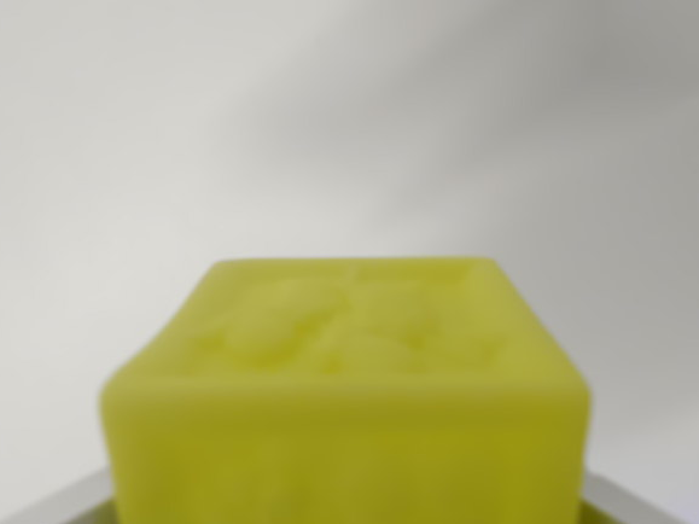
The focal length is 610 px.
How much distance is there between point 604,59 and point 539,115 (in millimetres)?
36

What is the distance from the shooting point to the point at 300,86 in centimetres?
28.0

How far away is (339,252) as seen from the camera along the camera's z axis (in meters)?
0.301

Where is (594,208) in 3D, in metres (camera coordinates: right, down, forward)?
(0.117, -0.026, 0.292)

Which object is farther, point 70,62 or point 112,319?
point 112,319

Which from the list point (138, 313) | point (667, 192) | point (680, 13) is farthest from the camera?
point (138, 313)

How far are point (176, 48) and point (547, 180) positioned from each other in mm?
180

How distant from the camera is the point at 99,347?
31.9cm

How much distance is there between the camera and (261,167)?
0.290 metres

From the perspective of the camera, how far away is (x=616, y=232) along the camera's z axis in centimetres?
29.5

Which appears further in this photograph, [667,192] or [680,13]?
[667,192]

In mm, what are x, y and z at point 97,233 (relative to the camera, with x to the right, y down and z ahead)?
(-123, -14, 301)

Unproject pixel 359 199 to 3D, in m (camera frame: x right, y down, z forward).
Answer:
(0.005, -0.030, 0.294)

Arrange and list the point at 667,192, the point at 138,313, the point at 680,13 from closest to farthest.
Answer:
the point at 680,13 → the point at 667,192 → the point at 138,313

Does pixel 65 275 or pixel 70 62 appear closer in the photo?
pixel 70 62

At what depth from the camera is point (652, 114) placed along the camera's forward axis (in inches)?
11.00

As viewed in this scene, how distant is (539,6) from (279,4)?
0.113 metres

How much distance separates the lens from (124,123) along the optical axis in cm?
28.6

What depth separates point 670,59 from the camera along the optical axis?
0.273m

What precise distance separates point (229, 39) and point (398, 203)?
0.106 meters

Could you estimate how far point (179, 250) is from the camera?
0.994 feet

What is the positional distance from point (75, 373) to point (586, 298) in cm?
26.5

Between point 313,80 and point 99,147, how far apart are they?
0.344 ft
